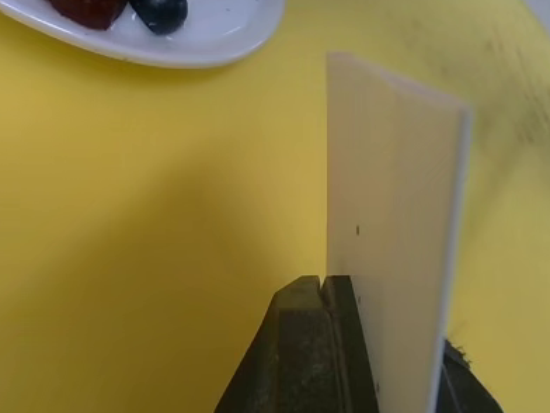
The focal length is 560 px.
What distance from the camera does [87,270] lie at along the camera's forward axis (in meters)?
0.10

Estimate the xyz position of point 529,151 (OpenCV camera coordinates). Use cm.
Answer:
(12.7, -2.8, 27.3)

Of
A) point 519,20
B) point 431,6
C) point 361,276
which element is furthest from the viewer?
point 519,20

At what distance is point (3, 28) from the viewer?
0.395ft

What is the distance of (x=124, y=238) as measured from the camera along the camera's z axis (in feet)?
0.37

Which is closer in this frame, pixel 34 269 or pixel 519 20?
pixel 34 269

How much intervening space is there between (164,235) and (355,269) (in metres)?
0.06

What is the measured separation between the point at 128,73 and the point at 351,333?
9.4cm

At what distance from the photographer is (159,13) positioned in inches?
4.80

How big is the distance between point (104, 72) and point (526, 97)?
25.2cm

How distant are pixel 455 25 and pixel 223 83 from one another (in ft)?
0.59

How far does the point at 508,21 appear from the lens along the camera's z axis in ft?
1.14

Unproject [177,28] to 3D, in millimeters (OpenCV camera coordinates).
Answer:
(-22, -40, 128)

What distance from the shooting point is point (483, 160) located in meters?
0.24

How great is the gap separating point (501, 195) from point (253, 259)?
0.14 m

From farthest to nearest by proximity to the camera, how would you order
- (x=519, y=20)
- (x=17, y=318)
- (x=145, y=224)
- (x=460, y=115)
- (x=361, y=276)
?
(x=519, y=20) → (x=145, y=224) → (x=17, y=318) → (x=361, y=276) → (x=460, y=115)

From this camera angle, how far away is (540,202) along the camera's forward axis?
0.826ft

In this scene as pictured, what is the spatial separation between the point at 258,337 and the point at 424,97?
4.0cm

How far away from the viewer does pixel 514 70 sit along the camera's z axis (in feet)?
1.03

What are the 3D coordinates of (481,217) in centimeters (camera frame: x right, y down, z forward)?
(7.9, 0.4, 21.0)

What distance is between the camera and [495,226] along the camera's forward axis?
214 millimetres

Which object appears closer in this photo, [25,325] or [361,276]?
[361,276]

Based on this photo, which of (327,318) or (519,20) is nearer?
(327,318)
